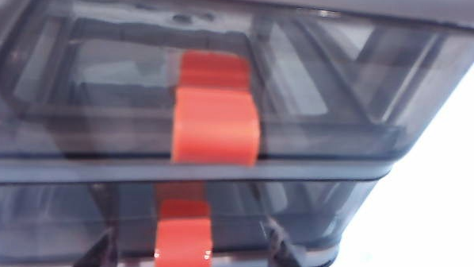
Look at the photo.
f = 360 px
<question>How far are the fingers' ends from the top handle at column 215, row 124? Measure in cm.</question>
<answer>3.2 centimetres.</answer>
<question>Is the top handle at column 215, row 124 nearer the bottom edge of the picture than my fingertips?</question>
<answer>No.</answer>
